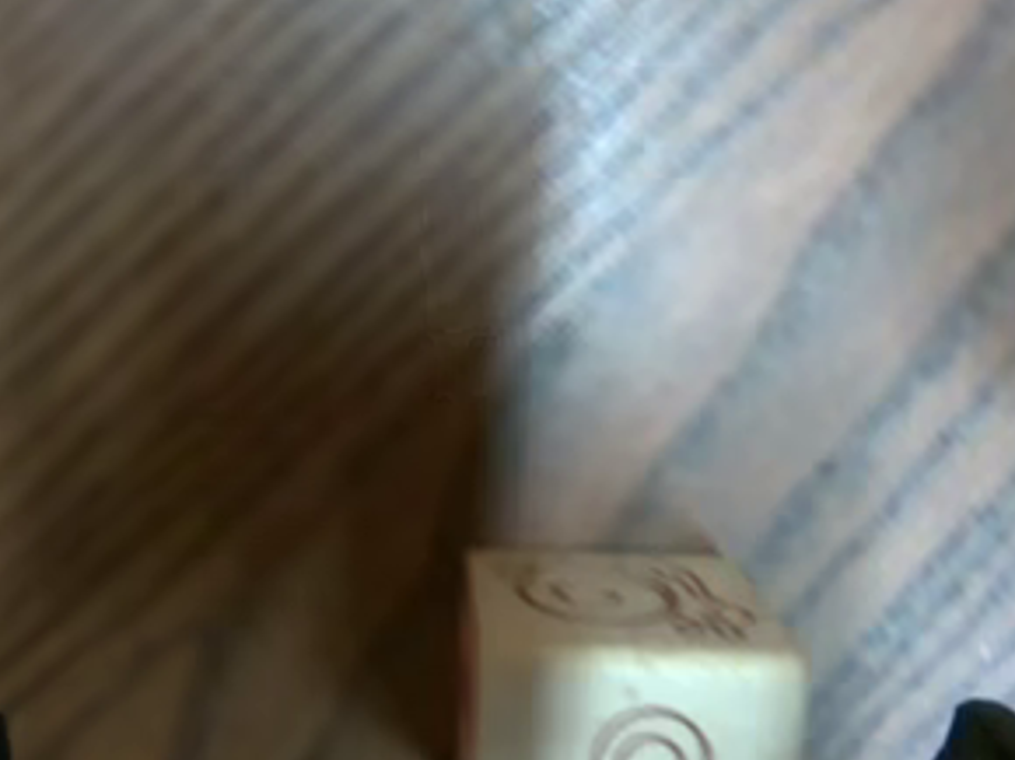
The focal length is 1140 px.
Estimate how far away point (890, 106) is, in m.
0.124
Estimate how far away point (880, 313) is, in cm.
12.8
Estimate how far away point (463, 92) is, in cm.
12.4
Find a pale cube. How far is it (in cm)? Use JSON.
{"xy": [635, 716], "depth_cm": 10.4}
